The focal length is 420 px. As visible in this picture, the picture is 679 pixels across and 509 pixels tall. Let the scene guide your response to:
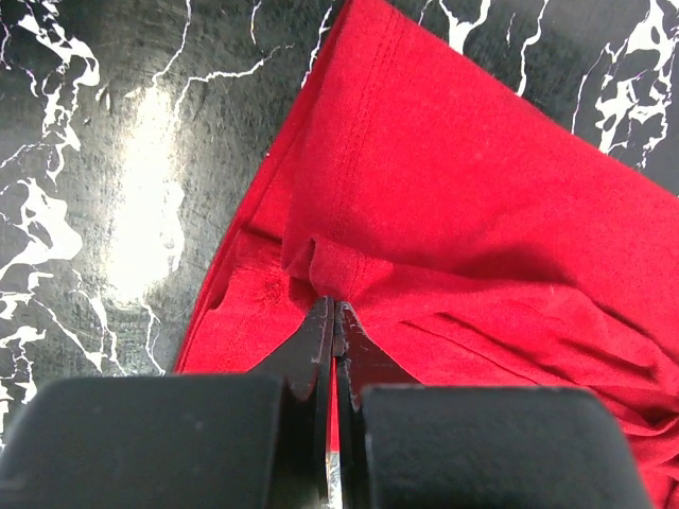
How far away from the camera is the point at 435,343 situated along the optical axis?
240 mm

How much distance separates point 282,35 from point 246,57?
18 mm

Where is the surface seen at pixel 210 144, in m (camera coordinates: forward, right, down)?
(0.188, -0.060, -0.052)

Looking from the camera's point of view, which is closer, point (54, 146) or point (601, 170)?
point (54, 146)

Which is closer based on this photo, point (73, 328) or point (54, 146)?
point (54, 146)

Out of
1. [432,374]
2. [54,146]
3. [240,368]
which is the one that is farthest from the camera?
[432,374]

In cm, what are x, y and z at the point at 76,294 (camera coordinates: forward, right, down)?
(20.7, -13.3, 1.8)

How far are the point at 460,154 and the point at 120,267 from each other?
178mm

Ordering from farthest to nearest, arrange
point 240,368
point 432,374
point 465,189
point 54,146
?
point 432,374 → point 240,368 → point 465,189 → point 54,146

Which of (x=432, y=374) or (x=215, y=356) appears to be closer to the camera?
(x=215, y=356)

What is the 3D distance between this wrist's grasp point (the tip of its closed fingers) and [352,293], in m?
0.06

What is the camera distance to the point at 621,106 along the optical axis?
8.50 inches

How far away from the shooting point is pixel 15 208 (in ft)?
0.61

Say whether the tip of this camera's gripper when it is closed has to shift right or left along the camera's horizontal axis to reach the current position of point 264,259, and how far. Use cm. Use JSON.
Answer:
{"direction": "left", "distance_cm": 3.6}

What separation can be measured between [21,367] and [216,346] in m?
0.10

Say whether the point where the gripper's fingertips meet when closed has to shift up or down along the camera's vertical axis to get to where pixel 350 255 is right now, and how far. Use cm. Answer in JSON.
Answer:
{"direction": "up", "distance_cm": 2.1}

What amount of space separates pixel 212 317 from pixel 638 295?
258 mm

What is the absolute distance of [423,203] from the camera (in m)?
0.21

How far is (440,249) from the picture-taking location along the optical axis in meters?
0.22

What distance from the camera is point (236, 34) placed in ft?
0.56

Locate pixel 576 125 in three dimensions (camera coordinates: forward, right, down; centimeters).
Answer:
(21.6, 12.4, -7.0)

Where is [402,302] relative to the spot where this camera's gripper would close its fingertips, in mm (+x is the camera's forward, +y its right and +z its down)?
(66, 34, 4)

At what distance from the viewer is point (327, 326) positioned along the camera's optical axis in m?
0.12

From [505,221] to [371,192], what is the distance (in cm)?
7.7

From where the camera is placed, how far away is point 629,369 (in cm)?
27.9

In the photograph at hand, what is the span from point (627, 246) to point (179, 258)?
25.3 centimetres

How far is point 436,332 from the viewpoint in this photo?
235 mm
